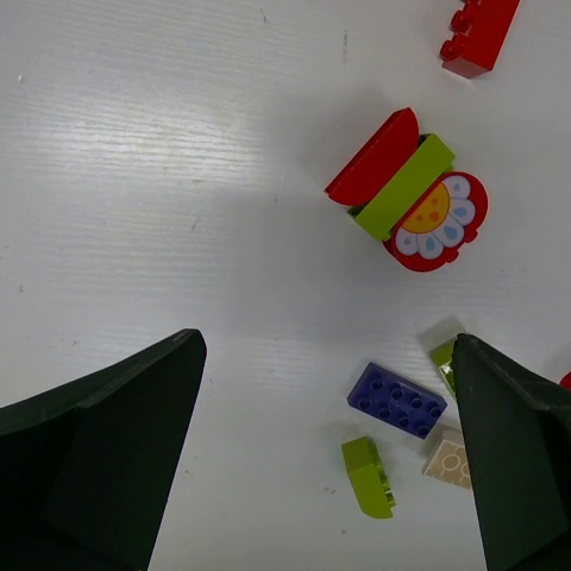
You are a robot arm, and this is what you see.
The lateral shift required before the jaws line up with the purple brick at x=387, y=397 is 3.6 cm to the right.
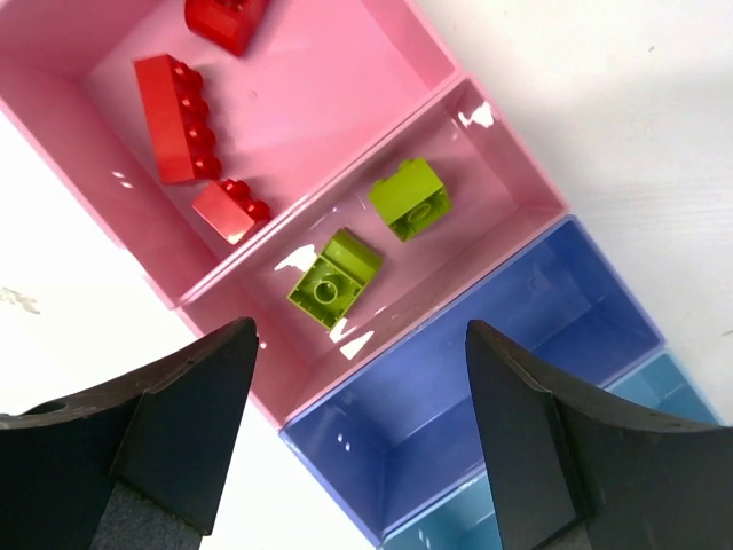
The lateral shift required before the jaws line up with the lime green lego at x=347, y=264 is 1.1 cm to the left.
